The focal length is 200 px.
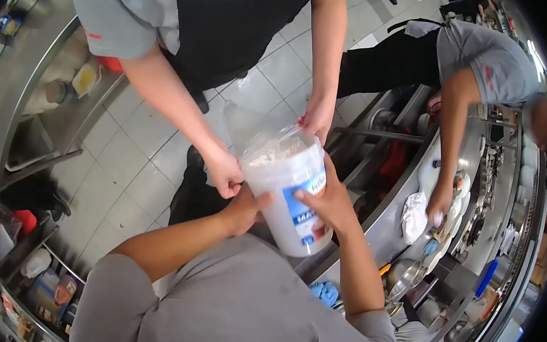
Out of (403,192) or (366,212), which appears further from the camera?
(366,212)

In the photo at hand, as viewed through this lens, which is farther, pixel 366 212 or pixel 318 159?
pixel 366 212

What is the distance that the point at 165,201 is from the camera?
117.8 centimetres

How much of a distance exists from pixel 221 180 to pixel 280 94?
1.079 meters

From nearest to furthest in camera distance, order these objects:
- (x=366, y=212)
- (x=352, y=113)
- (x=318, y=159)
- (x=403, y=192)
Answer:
(x=318, y=159) → (x=403, y=192) → (x=366, y=212) → (x=352, y=113)

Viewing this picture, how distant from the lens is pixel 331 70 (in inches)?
13.17

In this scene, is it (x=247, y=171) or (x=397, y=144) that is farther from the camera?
(x=397, y=144)

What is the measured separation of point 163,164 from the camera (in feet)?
3.820

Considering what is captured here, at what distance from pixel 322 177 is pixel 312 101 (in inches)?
5.77

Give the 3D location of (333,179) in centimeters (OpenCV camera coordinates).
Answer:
(11.6, 1.6, 37.4)

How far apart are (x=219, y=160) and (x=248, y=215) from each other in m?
0.118

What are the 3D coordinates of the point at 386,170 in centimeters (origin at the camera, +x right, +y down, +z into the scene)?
(63.1, -0.1, 98.6)

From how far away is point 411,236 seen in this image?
2.264ft

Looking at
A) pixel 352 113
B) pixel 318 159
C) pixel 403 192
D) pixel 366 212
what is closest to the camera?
pixel 318 159

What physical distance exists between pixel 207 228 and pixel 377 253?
2.312 ft

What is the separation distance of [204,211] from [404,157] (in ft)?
3.593

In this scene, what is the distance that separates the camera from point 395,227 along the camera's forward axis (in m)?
0.692

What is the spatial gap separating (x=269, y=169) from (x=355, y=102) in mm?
1457

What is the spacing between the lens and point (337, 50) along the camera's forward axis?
32.2cm

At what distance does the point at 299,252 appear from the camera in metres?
0.404

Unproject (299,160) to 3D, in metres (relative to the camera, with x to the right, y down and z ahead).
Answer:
(0.042, -0.017, 0.324)

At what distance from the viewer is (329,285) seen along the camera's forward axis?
61.9 cm

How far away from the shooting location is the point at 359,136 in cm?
129.3
